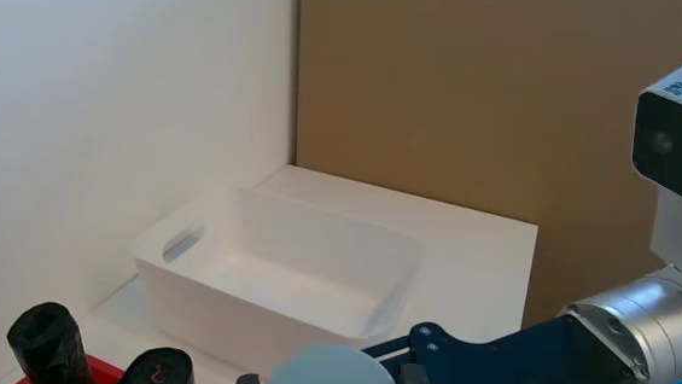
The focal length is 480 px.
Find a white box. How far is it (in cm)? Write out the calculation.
Location: (255, 275)
Edges: (241, 366), (293, 200)
Apparent size = sqrt((293 - 241)^2 + (366 - 200)^2) = 174 px
Real size ≈ 21.9 cm
Depth = focal length * real size / apparent size = 480 * 21.9 / 174 = 60.4 cm
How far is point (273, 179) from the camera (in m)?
0.92
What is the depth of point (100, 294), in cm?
60.8
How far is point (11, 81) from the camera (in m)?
0.43
